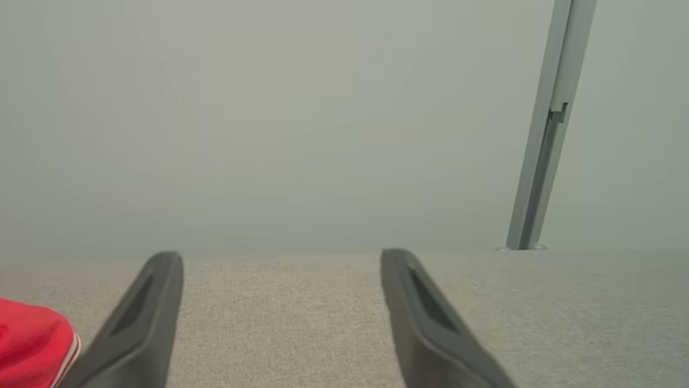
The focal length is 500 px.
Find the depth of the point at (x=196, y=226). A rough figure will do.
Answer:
0.81 metres
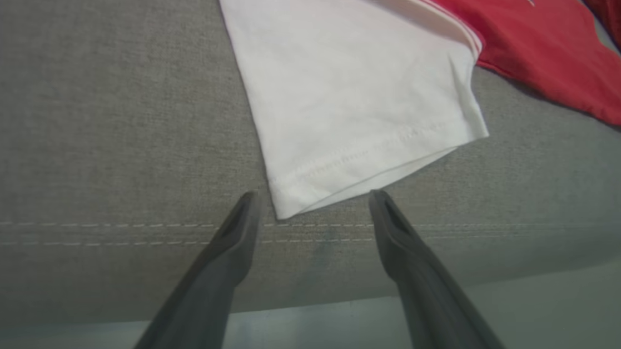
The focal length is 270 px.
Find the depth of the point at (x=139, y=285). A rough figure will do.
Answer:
0.10 metres
